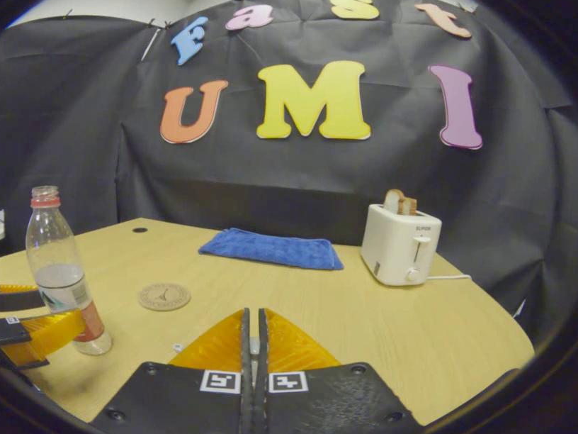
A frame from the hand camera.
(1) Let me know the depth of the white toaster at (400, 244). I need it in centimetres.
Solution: about 39.8 centimetres
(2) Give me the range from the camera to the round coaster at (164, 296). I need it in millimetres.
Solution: about 316 millimetres
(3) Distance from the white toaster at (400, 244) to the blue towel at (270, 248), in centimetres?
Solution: about 31.7 centimetres
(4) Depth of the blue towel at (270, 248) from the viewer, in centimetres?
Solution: about 56.9 centimetres
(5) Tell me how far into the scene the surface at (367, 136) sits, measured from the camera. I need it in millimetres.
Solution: about 573 millimetres
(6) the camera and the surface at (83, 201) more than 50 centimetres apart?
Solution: yes
